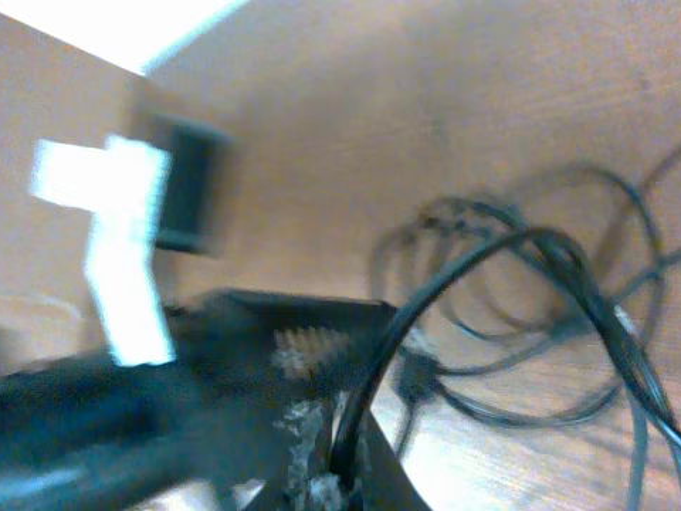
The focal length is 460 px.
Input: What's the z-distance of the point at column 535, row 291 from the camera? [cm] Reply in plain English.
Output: The z-distance from the camera to the point at column 535, row 291 is 24.2 cm.
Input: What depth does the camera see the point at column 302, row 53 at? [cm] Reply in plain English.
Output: The depth of the point at column 302, row 53 is 45.2 cm.
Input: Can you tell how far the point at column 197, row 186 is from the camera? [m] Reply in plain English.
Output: The point at column 197, row 186 sits 0.157 m from the camera.
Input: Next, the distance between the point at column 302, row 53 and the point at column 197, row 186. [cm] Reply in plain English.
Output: distance from the point at column 302, row 53 to the point at column 197, row 186 is roughly 34.4 cm
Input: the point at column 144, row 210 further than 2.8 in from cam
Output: Yes
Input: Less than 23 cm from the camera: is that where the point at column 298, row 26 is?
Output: No
